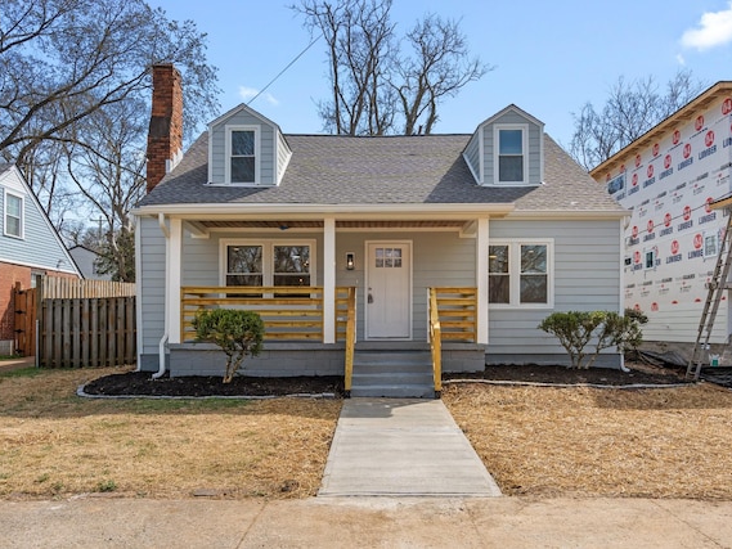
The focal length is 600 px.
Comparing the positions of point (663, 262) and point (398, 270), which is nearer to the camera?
point (398, 270)

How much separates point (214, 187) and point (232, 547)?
8505 mm

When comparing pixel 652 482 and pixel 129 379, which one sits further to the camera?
pixel 129 379

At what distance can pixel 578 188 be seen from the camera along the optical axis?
1140 cm

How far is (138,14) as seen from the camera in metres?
23.7

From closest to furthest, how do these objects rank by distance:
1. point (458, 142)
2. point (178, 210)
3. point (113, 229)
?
1. point (178, 210)
2. point (458, 142)
3. point (113, 229)

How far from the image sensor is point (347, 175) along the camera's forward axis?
11.6m

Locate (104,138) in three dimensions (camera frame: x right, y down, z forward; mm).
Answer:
(-12057, -6303, 27842)

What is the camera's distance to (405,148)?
13.1m

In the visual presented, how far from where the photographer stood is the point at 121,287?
19.1 meters

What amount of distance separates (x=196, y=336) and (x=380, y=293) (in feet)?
11.6

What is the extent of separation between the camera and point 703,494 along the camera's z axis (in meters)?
4.35

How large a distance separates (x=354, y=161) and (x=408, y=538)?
31.7ft

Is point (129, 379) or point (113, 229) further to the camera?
point (113, 229)

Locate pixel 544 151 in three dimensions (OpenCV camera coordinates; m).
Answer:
(3.88, -2.68, 12.83)

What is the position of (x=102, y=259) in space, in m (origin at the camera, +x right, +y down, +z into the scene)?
(-14.83, -0.87, 33.91)

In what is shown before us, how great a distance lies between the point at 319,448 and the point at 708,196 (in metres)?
10.0

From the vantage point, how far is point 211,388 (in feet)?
29.0

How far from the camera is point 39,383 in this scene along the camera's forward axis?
405 inches

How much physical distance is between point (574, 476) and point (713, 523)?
1136mm

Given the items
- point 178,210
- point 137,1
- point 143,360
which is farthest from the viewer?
point 137,1

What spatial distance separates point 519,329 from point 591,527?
7.37 m

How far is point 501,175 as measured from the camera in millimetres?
11376
